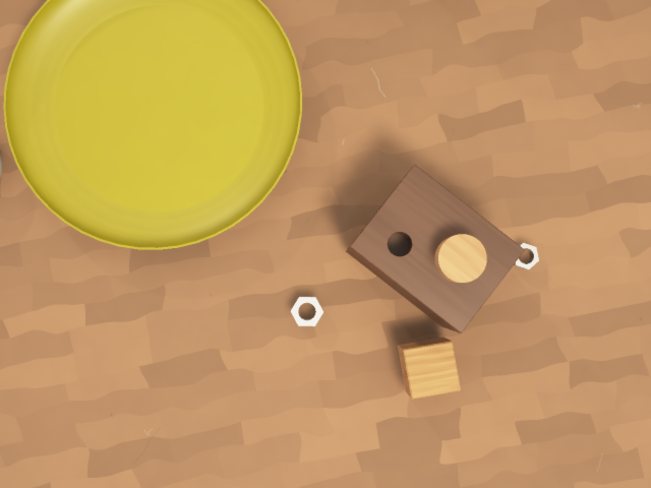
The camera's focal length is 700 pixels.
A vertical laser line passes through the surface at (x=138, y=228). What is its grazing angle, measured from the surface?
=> ~67 deg.
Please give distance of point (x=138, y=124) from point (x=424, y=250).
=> ~9 inches.
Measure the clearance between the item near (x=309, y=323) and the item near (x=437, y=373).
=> ~2 inches.
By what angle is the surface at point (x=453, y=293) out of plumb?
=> ~90 deg.
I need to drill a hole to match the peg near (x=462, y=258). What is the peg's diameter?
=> ~1 inch.
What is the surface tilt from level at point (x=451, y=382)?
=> ~0 deg.
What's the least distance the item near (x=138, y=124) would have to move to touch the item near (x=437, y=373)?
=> ~5 inches.
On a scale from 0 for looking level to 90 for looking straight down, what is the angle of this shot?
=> ~87 deg.
